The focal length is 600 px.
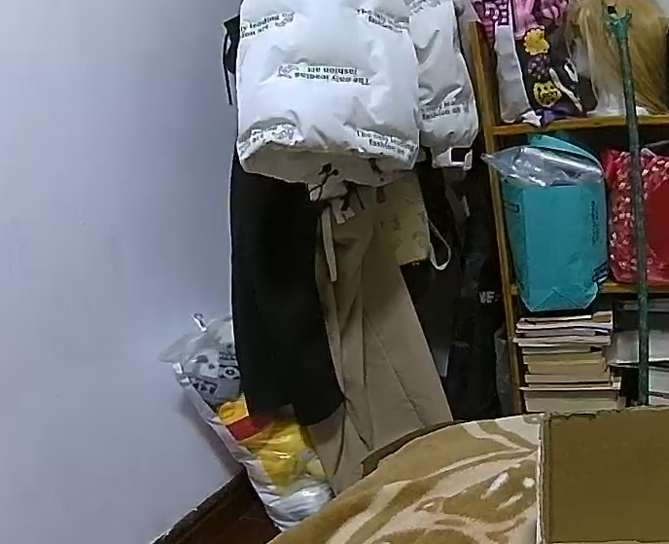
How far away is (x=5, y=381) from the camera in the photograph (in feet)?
3.08

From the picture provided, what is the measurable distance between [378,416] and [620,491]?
89.7 centimetres

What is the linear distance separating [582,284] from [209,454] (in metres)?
0.87

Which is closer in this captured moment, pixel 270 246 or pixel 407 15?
pixel 407 15

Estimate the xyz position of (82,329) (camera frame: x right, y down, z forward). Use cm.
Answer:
(-48.2, 8.6, 107.1)

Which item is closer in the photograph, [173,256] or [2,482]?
[2,482]

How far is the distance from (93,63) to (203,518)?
0.99 metres

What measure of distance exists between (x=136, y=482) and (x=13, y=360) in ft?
1.20

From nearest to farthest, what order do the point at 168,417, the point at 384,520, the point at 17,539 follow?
the point at 384,520
the point at 17,539
the point at 168,417

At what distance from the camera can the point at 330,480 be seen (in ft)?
3.90

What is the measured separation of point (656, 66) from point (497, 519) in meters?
0.94

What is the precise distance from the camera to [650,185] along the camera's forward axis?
3.227 feet

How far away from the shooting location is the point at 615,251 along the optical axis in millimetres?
1053

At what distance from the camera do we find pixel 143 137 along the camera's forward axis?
1.20 m

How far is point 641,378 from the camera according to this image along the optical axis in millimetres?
996

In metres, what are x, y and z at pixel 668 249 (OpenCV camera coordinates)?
(0.611, -0.065, 0.997)

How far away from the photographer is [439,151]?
1065 mm

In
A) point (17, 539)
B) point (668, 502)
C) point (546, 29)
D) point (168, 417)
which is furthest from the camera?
point (168, 417)

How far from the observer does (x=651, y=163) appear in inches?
38.48

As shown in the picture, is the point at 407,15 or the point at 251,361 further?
the point at 251,361

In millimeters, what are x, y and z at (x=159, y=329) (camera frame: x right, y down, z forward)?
(-361, 105, 1203)

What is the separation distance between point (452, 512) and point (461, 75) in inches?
31.56

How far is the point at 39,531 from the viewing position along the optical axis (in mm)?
939
